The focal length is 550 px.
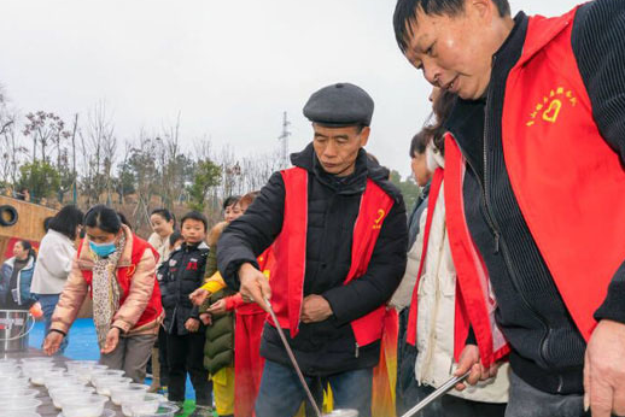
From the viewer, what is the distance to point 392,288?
8.18ft

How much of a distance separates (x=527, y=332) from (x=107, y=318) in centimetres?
361

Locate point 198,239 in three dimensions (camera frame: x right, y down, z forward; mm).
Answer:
(-1078, 300, 5180)

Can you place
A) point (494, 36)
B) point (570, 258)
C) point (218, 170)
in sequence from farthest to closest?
point (218, 170) → point (494, 36) → point (570, 258)

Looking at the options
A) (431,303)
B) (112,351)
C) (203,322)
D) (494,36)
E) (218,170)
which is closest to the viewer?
(494,36)

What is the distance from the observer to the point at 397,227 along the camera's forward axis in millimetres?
2584

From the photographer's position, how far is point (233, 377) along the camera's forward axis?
4722 mm

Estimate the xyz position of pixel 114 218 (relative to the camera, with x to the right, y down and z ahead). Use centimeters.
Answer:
(-147, 8, 407)

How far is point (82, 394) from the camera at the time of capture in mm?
2167

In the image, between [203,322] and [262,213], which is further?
[203,322]

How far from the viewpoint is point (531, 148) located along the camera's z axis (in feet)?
3.99

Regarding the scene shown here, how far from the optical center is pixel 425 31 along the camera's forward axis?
4.58ft

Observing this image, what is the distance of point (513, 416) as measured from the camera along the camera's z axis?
1.32m

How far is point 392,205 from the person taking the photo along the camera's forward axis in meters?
2.58

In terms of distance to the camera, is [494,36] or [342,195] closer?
[494,36]

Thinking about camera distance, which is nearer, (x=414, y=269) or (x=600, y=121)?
(x=600, y=121)

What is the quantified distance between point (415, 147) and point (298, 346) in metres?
1.33

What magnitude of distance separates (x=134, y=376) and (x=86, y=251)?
3.42 ft

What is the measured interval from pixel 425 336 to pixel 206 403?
11.4 ft

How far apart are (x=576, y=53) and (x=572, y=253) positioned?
424mm

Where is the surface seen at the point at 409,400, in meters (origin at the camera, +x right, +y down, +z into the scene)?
(0.47, 0.93, 2.57)

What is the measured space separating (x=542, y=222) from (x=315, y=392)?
5.54ft

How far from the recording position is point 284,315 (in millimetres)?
2483
